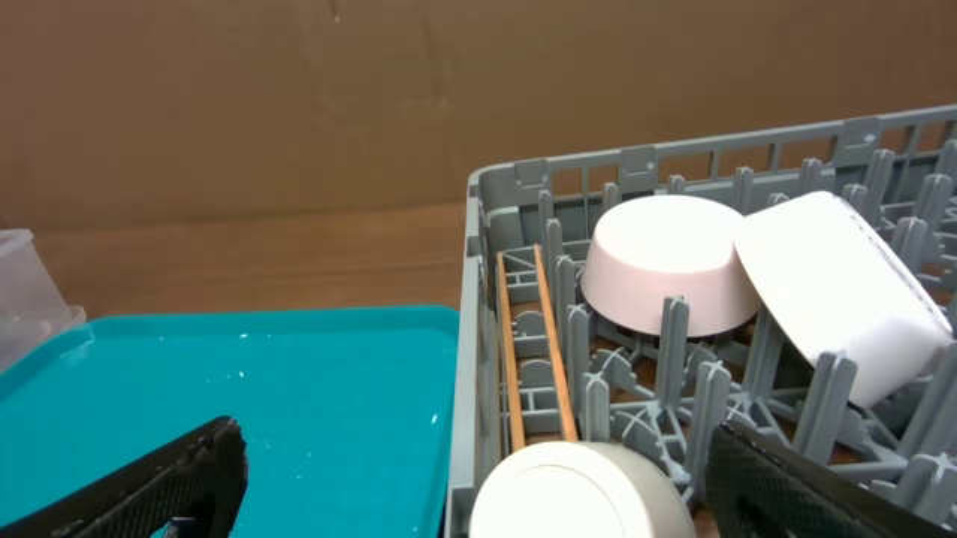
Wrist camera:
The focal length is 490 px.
Prompt: Estimate the white bowl at pixel (848, 304)'s real width, not how big it looks in the image. (Unit: mm) Format: JSON
Response: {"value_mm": 64}

Prompt: Tell me how far it is between the white bowl at pixel (848, 304) and the grey dish rack at pixel (772, 404). (Unit: mm) Format: JSON
Response: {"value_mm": 86}

Prompt: From the camera, how far is the teal tray at pixel (331, 380) (mm)? Format: JSON
Response: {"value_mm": 369}

